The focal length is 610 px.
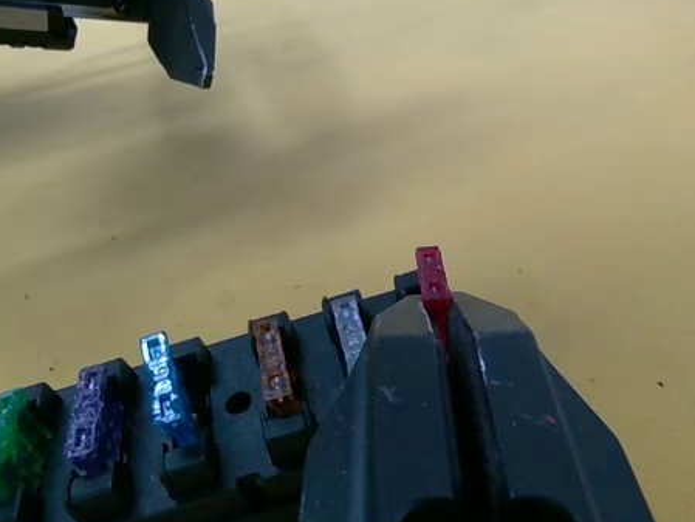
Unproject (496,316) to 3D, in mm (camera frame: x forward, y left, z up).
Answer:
(87, -22, -8)

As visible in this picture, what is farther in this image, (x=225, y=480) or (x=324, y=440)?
(x=225, y=480)

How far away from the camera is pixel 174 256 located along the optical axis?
20.8 centimetres

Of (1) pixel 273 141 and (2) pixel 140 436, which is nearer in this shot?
(2) pixel 140 436

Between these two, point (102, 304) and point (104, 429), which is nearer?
point (104, 429)

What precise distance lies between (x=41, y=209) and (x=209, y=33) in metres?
0.110

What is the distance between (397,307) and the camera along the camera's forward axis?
97 millimetres

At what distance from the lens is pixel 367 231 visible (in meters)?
0.197

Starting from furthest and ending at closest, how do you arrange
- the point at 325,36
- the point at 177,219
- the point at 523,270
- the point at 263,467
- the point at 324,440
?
the point at 325,36, the point at 177,219, the point at 523,270, the point at 263,467, the point at 324,440

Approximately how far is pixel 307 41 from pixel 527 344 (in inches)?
11.55

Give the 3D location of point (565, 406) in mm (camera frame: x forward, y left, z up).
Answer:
(68, -25, -17)

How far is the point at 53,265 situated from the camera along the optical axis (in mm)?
217

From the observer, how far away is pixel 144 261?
0.687 ft

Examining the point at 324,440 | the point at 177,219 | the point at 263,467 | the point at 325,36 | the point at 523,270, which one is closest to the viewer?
the point at 324,440

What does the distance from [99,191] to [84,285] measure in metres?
0.059

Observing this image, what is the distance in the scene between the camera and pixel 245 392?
0.122m

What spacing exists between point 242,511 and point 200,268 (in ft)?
0.341

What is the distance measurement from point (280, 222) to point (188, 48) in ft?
0.205

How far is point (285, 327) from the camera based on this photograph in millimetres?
128

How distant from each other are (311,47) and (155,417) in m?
0.258

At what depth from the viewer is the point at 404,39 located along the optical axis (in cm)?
31.1

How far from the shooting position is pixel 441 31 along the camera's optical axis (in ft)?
1.013

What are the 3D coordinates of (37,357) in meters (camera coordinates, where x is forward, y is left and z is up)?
(0.184, 0.092, -0.028)
